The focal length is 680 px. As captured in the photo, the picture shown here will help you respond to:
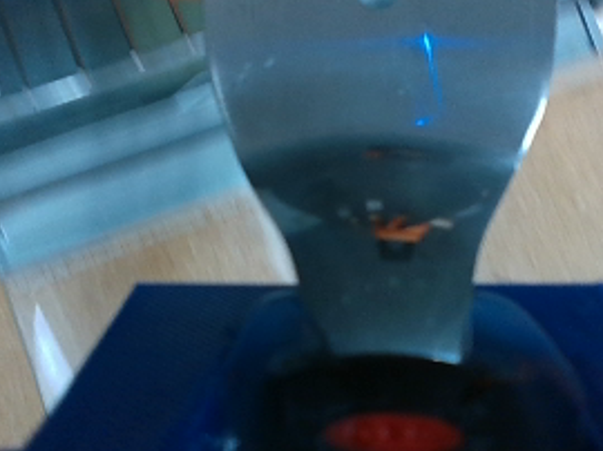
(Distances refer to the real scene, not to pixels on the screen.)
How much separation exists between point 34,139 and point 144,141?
4.1cm

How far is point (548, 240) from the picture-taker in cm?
36.3

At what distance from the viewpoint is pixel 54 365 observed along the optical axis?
0.328 meters

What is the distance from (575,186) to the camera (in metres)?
0.373

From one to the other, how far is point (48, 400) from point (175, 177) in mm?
127

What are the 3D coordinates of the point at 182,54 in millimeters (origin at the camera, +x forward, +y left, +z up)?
(236, 41, 59)

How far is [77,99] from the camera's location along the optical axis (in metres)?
0.235

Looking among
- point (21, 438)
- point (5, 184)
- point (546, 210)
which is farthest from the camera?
point (546, 210)

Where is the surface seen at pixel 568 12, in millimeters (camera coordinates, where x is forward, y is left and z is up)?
(312, -122, 97)

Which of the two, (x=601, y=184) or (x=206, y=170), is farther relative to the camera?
(x=601, y=184)

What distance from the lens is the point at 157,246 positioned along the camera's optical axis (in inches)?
13.64

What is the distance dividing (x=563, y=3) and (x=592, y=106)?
99 mm

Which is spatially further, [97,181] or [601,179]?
[601,179]

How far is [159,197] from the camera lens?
28.4 cm

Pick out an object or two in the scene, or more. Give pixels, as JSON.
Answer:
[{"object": "flat grey blade", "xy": [378, 155]}]

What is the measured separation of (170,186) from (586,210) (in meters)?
0.225

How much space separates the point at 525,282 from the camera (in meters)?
0.358

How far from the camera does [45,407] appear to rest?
322 mm
